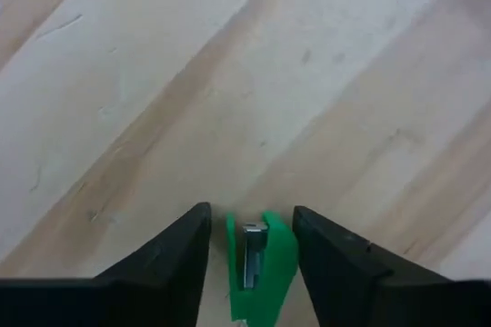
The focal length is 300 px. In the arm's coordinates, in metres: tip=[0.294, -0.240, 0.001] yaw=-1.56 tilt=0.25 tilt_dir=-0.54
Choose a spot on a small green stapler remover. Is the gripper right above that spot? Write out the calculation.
Small green stapler remover: at (255, 267)
Spot straight below the gripper: (251, 217)
Offset right in the picture ~ -0.002 m
Offset up in the picture ~ -0.011 m
Picture right, in the arm's axes = (cos(yaw), sin(yaw)) = (cos(-1.56), sin(-1.56)) = (0.011, -1.000)
Picture up, in the arm's axes = (-sin(yaw), cos(yaw)) = (1.000, 0.011)
Move = offset right * picture right + offset up * picture up = -0.002 * (0.011, -1.000) + (-0.011) * (1.000, 0.011) = (-0.011, 0.002) m
Target = tip + move = (0.294, -0.240) + (-0.011, 0.002) = (0.283, -0.238) m
Length of the move = sqrt((-0.011)**2 + 0.002**2) = 0.011 m
Lined up (within 0.02 m)? 0.011 < 0.02, so yes
